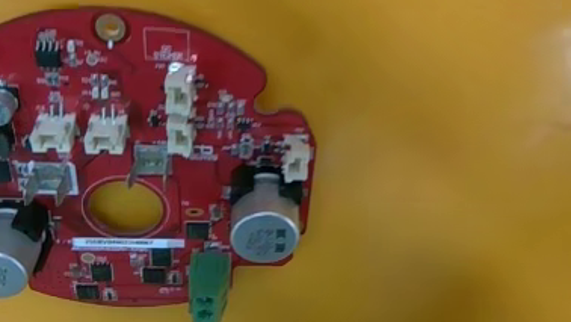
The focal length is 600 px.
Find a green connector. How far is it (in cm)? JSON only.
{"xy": [209, 278], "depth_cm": 15.0}
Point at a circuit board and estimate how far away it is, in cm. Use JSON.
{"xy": [58, 111], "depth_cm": 12.9}
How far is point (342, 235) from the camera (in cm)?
16.7
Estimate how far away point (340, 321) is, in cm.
18.0
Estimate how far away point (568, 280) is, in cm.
18.3
